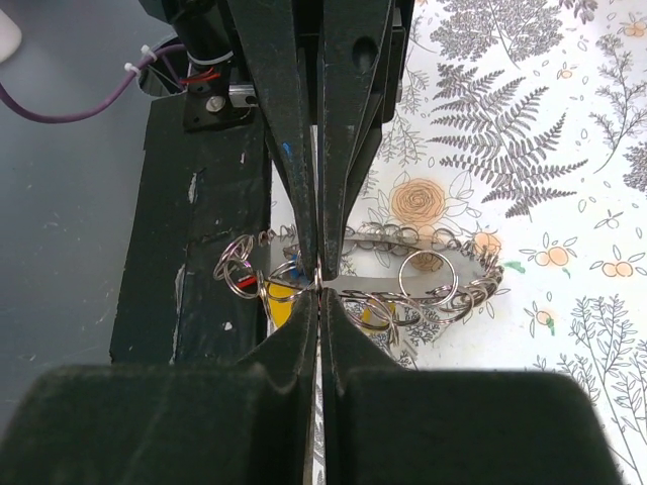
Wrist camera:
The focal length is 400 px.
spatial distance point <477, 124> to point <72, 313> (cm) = 36
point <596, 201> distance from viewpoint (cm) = 26
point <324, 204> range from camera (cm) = 14
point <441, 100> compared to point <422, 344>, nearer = point <422, 344>
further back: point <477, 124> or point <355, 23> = point <477, 124>
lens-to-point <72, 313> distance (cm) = 32
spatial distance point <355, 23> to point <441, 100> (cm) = 23
